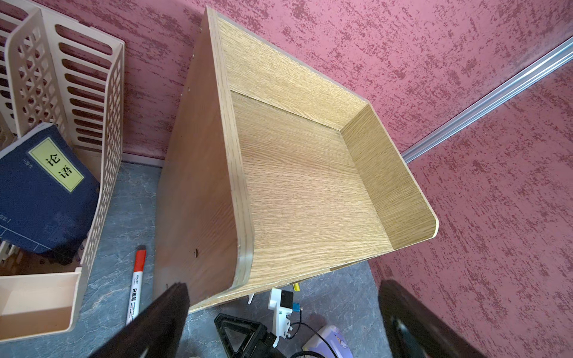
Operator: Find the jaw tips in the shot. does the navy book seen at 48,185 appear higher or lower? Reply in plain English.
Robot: The navy book seen at 48,185 is higher in the shot.
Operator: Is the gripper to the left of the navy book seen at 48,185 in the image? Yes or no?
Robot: no
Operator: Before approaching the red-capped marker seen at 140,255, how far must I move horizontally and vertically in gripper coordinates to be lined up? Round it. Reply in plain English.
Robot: You'd move 28 centimetres to the left and 22 centimetres down.
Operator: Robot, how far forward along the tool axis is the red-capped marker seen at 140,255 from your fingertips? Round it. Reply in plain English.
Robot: 22 centimetres ahead.
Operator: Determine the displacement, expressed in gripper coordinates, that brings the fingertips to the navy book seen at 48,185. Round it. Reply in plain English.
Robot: Measured from the fingertips in the gripper frame, the navy book seen at 48,185 lies 35 centimetres to the left, 6 centimetres down and 20 centimetres forward.
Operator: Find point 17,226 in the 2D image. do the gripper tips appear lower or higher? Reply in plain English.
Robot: In the 2D image, the gripper tips appear lower than point 17,226.
